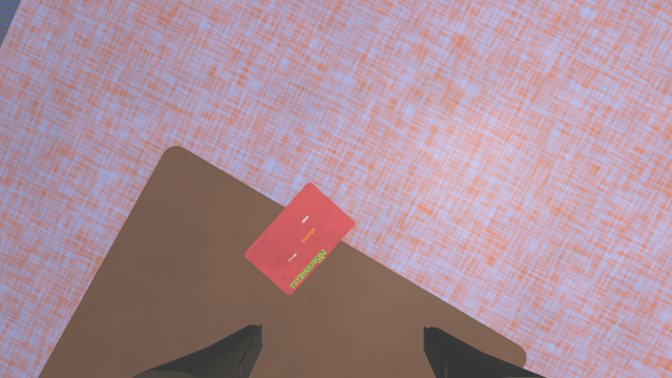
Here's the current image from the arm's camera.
Where does the card sit laterally compared with the fingertips (cm)? Answer: 3.7 to the left
how far ahead along the gripper direction is the card
Report lengths in cm. Just the number. Answer: 11.8
What's the camera's distance to the surface at (77, 269) (cm)? Just the number. Answer: 26.8
How far left or right should I steer the arm to line up with the surface at (77, 269) (cm)? Answer: 23.3 to the left
Operator check: the surface at (664, 229) left or right of TCP? Answer: right
What's the along-axis gap between the gripper tips and the surface at (610, 207) (cm)? Just the number. Answer: 12.3
